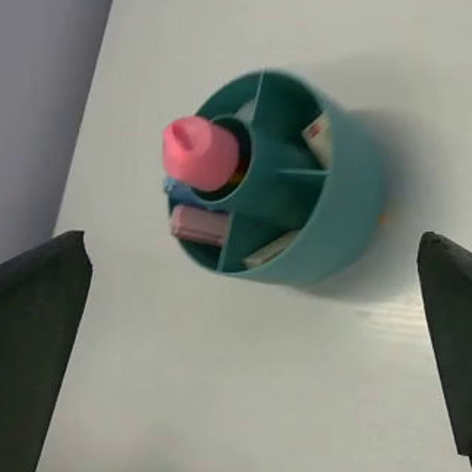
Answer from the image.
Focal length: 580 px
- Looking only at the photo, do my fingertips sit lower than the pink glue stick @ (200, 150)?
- Yes.
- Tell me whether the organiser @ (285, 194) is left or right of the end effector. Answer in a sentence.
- That's right.
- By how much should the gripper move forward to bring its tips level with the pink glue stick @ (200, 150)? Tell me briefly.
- Something like 0.153 m.
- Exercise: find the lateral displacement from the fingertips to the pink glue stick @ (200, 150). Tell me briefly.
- About 0.040 m left, I think.
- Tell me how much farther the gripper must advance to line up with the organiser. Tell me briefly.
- The organiser: 0.160 m.
